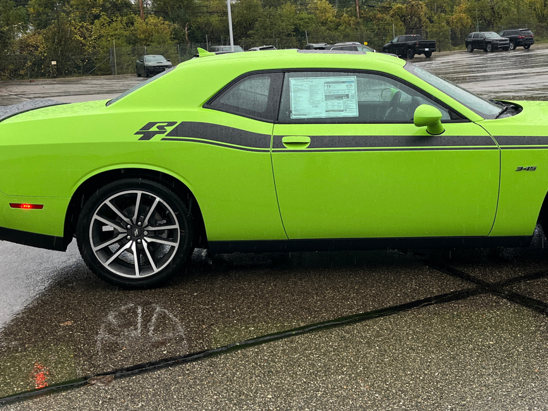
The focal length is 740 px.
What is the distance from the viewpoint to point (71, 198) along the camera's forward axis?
16.0ft

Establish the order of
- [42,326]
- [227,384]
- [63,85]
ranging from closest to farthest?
1. [227,384]
2. [42,326]
3. [63,85]

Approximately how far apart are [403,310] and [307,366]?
866mm

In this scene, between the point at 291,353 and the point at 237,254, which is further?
the point at 237,254

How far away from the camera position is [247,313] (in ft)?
14.6

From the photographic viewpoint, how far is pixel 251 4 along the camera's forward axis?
6512cm

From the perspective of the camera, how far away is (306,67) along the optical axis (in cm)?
484

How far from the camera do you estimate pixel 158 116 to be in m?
4.82

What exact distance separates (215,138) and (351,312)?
1.37 metres

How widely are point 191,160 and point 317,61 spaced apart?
106 cm

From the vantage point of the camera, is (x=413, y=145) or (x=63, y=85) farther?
(x=63, y=85)

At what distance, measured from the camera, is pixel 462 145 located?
4589 millimetres

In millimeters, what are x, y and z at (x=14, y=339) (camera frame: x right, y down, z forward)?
(-1427, 730, 4315)

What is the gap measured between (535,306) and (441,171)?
0.98 m

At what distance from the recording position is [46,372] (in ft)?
12.7

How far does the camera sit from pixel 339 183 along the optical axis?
4626 mm

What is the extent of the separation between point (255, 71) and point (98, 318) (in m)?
1.81

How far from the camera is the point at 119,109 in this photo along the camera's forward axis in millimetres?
4937

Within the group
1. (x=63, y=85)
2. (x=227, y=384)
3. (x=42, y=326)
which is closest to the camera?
(x=227, y=384)

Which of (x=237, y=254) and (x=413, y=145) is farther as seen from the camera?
(x=237, y=254)

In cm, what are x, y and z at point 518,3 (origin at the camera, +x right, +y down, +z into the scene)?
(2311, -1907, 6745)

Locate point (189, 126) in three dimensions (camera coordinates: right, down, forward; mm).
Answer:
(-531, -508, 4758)

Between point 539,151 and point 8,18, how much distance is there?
2582 inches
